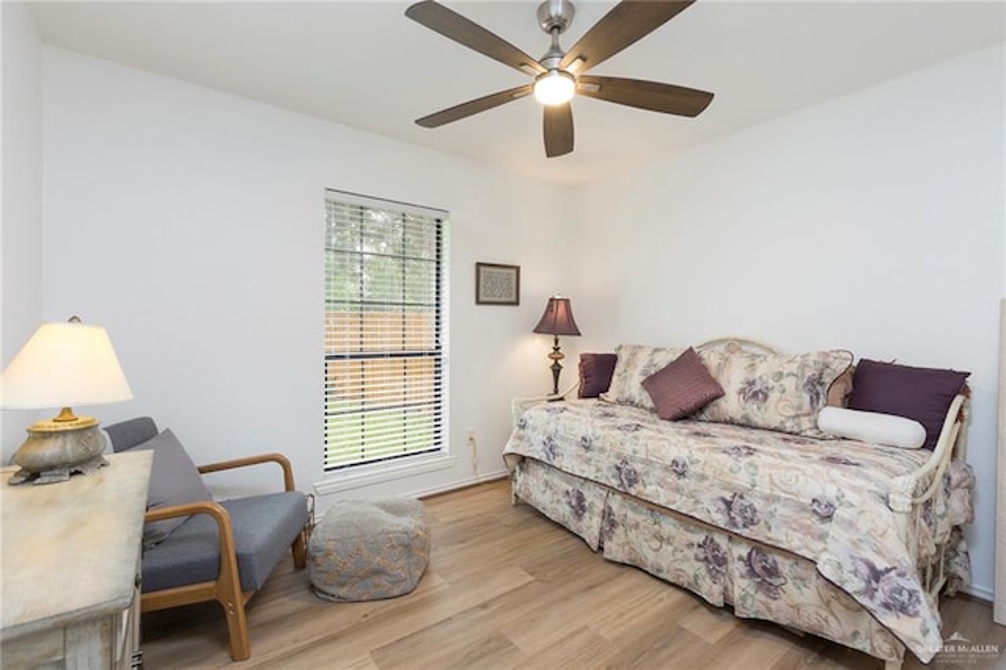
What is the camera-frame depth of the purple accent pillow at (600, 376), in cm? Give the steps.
Edges: (597, 352), (597, 398)
Real size across the view ≈ 34.9 cm
Apparent size = 398 − 352 = 46 px
Focal length ≈ 450 px
Distance from the camera = focal length × real size / apparent size = 450 × 34.9 / 46 = 341.4 cm
